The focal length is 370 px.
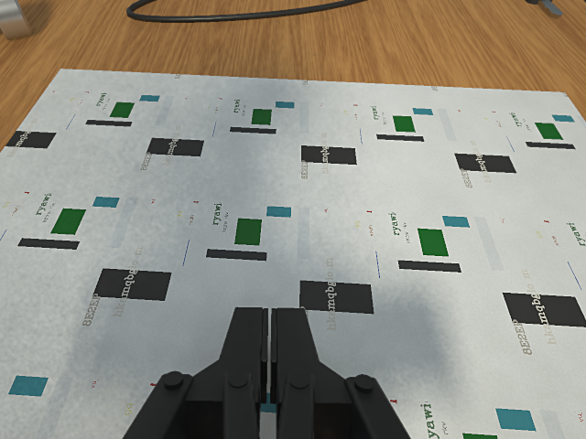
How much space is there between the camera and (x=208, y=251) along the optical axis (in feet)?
0.480

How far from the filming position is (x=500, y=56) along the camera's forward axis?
250mm

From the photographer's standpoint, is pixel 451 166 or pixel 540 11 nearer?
pixel 451 166

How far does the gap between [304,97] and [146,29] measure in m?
0.128

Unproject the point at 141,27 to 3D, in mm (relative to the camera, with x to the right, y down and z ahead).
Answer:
(-104, -131, 250)

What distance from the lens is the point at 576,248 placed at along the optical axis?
0.523 feet

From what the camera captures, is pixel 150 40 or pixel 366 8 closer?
pixel 150 40

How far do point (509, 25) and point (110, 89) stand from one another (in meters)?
0.274

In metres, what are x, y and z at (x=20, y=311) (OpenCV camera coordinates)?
(-0.096, 0.032, 0.126)

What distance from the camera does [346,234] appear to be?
15.6 centimetres

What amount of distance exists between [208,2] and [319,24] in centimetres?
8.7

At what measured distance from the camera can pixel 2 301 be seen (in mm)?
128

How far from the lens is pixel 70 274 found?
13.6 cm

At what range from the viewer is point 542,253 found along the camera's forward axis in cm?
15.7

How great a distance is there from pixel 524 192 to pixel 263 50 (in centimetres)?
16.9

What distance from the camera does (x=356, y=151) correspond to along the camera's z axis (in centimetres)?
18.7

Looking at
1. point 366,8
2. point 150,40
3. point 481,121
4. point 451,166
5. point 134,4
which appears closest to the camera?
point 451,166
